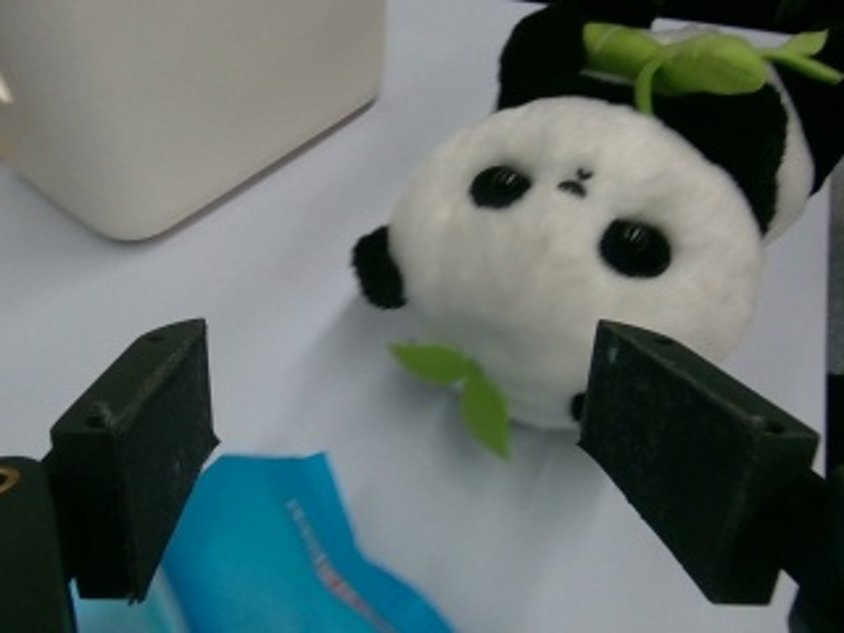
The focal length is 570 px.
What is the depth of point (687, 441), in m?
0.079
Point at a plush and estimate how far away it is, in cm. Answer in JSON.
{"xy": [594, 209], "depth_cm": 17.9}
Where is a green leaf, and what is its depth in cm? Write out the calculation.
Position in the image: (486, 415)
Edge pixels: (465, 416), (507, 416)
Apparent span = 507 - 465 = 42 px
True span ≈ 1.6 cm
Distance from the camera = focal length × true span / apparent span = 570 × 1.6 / 42 = 21.7 cm
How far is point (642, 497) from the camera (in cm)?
8.9
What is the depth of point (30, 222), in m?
0.361
